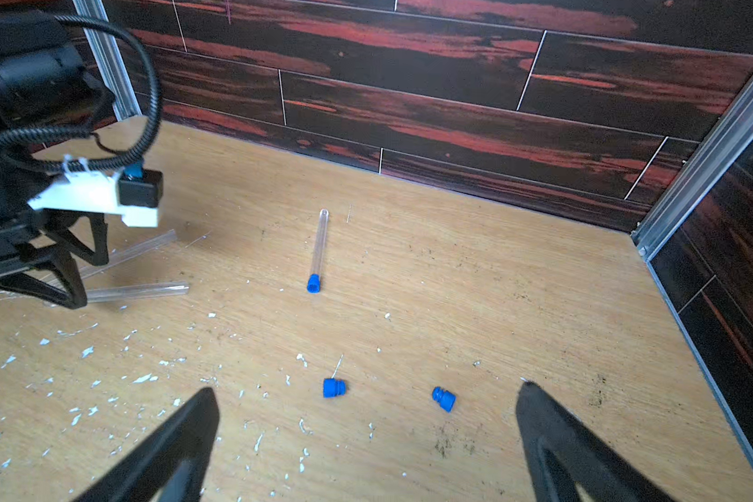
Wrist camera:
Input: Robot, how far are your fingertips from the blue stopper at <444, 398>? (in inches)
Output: 9.3 in
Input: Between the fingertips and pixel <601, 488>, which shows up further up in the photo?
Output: the fingertips
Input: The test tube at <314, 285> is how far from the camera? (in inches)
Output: 15.1 in
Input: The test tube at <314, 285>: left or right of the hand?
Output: left
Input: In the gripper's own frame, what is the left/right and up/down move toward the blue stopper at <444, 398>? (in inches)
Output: right by 3.1 in / down by 7.1 in
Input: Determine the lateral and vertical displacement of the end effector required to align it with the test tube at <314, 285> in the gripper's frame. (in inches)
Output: left by 2.4 in / down by 5.7 in
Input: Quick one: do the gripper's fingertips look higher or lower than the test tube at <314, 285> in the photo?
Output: lower
